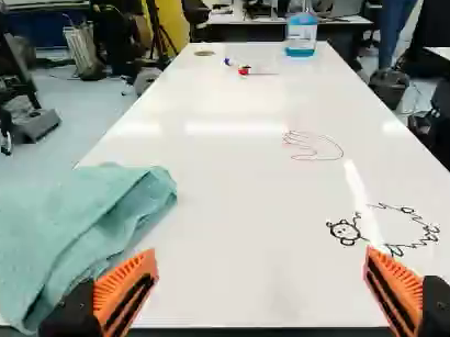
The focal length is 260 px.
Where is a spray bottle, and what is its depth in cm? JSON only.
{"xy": [302, 25], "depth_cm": 88.7}
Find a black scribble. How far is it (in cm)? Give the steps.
Position in the image: (318, 146)
Opposite edges: (286, 144), (343, 149)
Apparent span = sqrt((343 - 286)^2 + (149 - 144)^2) = 57 px
Real span: about 10.0 cm
Depth = focal length * real span / apparent span = 260 * 10.0 / 57 = 45.6 cm
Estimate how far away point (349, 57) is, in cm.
215.9
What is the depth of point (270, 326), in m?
0.228
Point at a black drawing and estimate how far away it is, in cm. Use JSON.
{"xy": [348, 232], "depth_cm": 31.2}
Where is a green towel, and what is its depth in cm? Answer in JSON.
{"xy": [41, 237], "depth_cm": 24.2}
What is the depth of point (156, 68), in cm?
285.8
